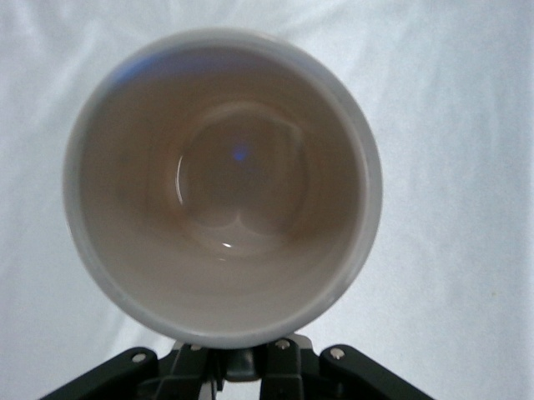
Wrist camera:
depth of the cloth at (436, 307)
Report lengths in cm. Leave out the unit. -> 25.1
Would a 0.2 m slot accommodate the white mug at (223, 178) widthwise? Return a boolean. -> True
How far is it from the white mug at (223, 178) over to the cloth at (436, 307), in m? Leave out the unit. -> 0.198
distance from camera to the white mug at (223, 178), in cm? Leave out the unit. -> 17.8
